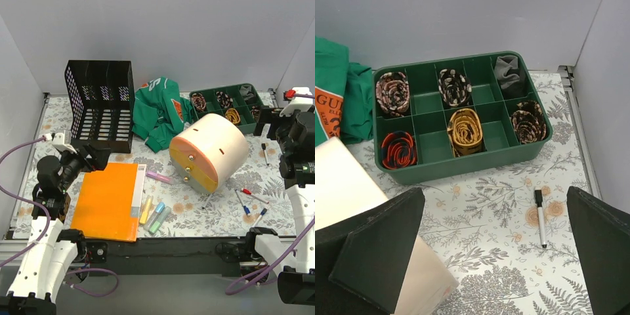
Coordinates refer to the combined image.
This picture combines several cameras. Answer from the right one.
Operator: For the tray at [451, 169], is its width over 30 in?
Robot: no
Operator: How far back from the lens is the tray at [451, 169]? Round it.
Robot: 18 in, roughly.
